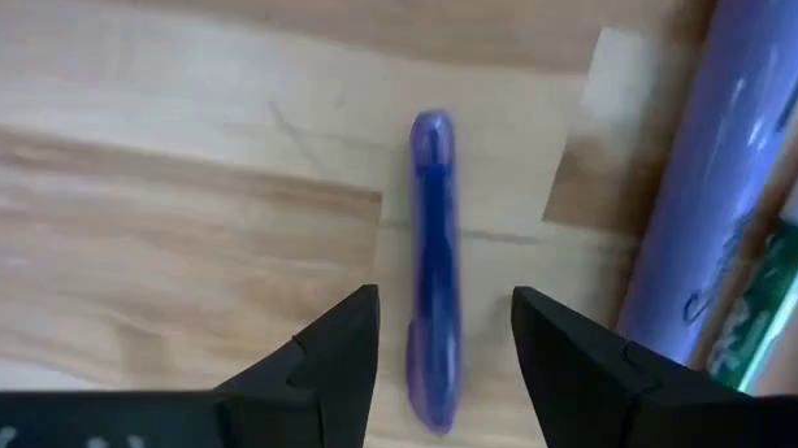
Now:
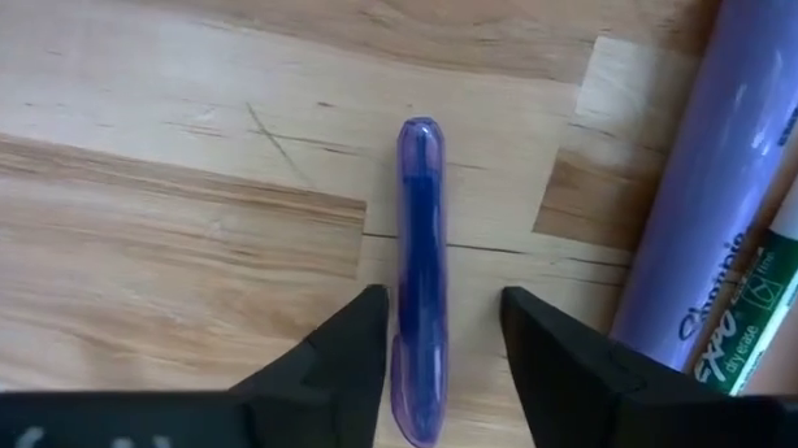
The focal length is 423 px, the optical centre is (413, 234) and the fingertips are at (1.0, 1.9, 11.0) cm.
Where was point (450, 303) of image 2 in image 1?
[463, 291]
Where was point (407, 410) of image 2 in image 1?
[422, 392]
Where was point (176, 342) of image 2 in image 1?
[203, 327]
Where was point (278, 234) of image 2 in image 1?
[298, 225]
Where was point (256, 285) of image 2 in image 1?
[277, 273]
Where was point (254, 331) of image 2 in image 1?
[277, 318]
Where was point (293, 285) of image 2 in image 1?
[312, 273]
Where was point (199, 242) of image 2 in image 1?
[224, 233]
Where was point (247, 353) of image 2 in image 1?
[270, 339]
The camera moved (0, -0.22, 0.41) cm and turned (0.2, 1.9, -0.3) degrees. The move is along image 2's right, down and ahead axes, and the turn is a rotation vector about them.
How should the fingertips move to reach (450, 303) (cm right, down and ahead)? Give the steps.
Same point in image 1: (463, 291)
Lens distortion: small, but the point shifts too little to triangulate reliably
Depth by eye ≈ 9.6 cm
Right of the camera = (x - centre x) × depth / focal length = (450 - 413) × 9.6 / 423 = 0.8 cm
Down from the camera = (y - centre y) × depth / focal length = (303 - 234) × 9.6 / 423 = 1.6 cm
Offset = (right, down, depth) - fingertips = (0.8, 1.6, 9.6) - (1.0, 1.9, 11.0) = (-0.2, -0.3, -1.4) cm
Between the fingers? yes
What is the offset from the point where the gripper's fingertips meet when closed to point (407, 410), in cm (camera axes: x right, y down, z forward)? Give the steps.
Same point in image 1: (422, 392)
Lens distortion: small, but the point shifts too little to triangulate reliably
Depth by eye ≈ 10.3 cm
Right of the camera = (x - centre x) × depth / focal length = (407 - 413) × 10.3 / 423 = -0.1 cm
Down from the camera = (y - centre y) × depth / focal length = (410 - 234) × 10.3 / 423 = 4.3 cm
Offset = (right, down, depth) - fingertips = (-0.1, 4.3, 10.3) - (1.0, 1.9, 11.0) = (-1.1, 2.4, -0.7) cm
Between the fingers? no
